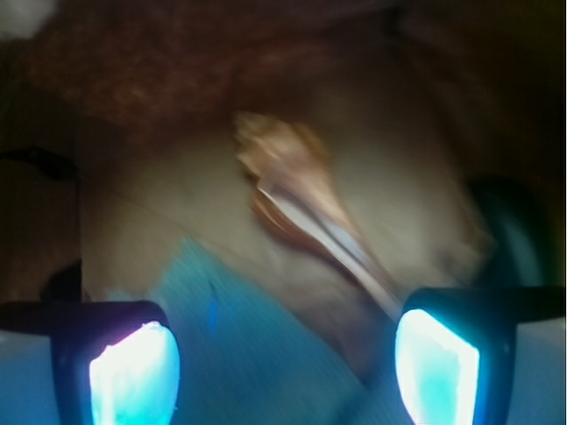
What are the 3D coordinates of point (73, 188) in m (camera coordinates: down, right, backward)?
(-0.013, -0.088, -0.127)

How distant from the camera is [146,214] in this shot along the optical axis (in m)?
0.12

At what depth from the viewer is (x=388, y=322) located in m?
0.10

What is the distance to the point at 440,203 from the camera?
0.10m

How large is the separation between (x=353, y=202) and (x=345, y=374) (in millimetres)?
60

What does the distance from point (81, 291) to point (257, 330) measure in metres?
0.08

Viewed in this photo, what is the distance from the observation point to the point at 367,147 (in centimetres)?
10.8

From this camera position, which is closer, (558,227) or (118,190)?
(558,227)

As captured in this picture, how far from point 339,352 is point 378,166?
67 mm

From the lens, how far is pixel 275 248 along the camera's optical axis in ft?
0.36

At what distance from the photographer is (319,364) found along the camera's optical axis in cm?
9.9

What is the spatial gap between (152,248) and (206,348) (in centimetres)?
4.5

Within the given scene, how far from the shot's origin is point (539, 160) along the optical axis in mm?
87

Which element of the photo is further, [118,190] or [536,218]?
[118,190]

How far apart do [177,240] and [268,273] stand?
0.04 m

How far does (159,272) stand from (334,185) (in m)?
0.07

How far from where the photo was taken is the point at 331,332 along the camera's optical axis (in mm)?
101

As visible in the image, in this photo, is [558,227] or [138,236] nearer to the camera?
[558,227]

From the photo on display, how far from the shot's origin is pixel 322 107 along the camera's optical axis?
11.3 cm

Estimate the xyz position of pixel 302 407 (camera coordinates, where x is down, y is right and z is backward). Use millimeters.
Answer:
(65, 11, -96)

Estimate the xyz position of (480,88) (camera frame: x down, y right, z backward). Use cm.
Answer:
(-4.4, 7.3, -9.5)
